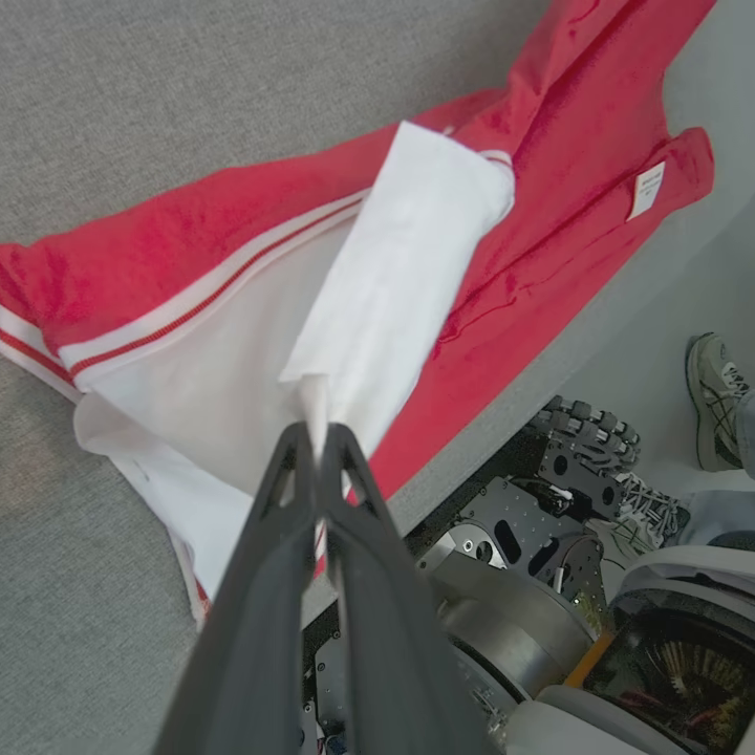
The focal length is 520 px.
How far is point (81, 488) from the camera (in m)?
0.195
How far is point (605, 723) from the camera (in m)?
0.294
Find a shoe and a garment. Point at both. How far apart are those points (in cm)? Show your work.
Shoe: at (714, 379), depth ≈ 99.0 cm
Garment: at (104, 292), depth ≈ 18.1 cm
Difference across the image ≈ 83.4 cm
Depth difference = 99.0 - 18.1 = 80.9 cm
Distance = √(difference across the image² + depth difference²) = √(83.4² + 80.9²) = 116.2 cm
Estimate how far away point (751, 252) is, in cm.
113.0
